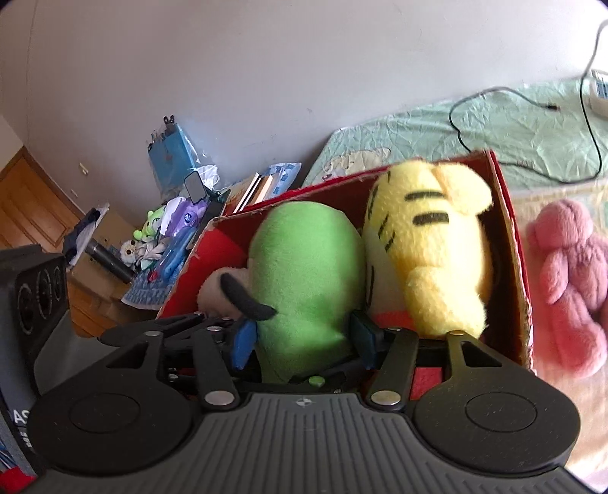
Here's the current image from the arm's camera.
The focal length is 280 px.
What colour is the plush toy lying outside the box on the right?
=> Pink
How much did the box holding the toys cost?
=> Can't tell from the photo
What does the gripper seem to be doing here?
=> Handling plush toys in a box
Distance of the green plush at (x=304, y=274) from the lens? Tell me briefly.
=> 14.1 cm, roughly.
